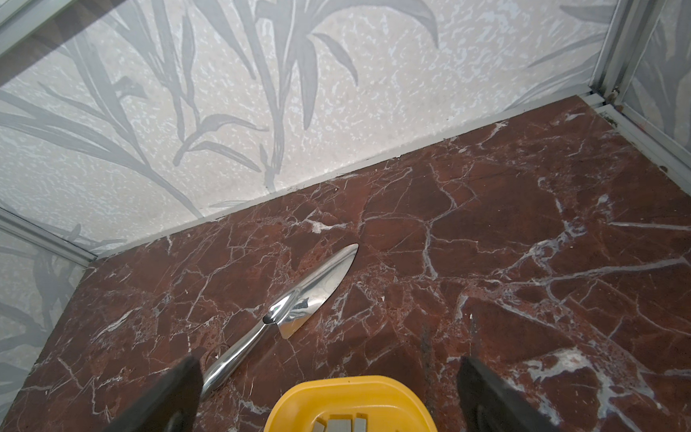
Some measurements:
Compute the norm of the vector from pixel (x=295, y=95) to pixel (x=133, y=33). (Unit: centimeters) Tell me briefly.
roughly 23.6 centimetres
So how much further back is pixel (x=635, y=55) than pixel (x=531, y=241), then in centimeters? Tell me briefly.
Something like 6.9 centimetres.
How far does pixel (x=295, y=95) lie from the point of view of this shot in centimeters? Tell me briefly.
Roughly 44.1 centimetres.
At what distance from the camera does pixel (x=133, y=33) appear in centimeters? Tell me briefly.
Maybe 35.3 centimetres.
Estimate the camera's range to pixel (x=104, y=122). (Unit: centimeters) Tell me briefly.
That's 44.0 centimetres.
